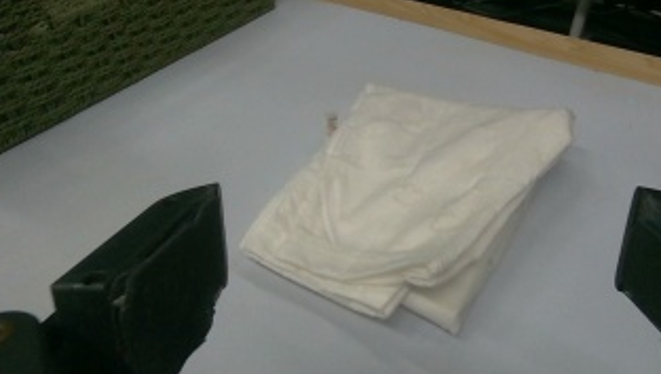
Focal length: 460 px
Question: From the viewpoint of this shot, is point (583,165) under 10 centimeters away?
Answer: Nope

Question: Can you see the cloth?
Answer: Yep

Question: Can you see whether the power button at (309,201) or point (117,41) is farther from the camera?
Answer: I can't spot any power button.

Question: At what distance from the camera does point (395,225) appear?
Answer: About 24.3 centimeters.

